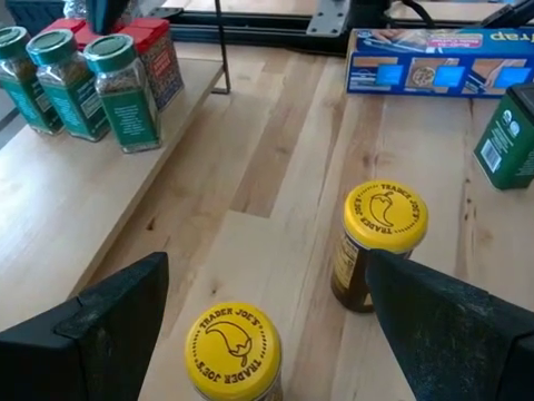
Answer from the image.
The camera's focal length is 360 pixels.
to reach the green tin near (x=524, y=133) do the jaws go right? Yes
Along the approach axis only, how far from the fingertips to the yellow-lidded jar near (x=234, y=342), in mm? 47mm
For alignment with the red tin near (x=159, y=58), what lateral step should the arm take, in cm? 8.9cm to the left
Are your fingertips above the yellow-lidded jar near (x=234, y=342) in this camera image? Yes
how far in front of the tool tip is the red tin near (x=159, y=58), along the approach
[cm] 32.7cm
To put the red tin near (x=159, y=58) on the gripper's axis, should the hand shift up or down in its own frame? Up
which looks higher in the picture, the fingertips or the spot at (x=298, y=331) The fingertips
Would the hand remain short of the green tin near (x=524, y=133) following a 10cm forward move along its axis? Yes
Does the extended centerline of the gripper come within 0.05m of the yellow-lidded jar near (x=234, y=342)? No
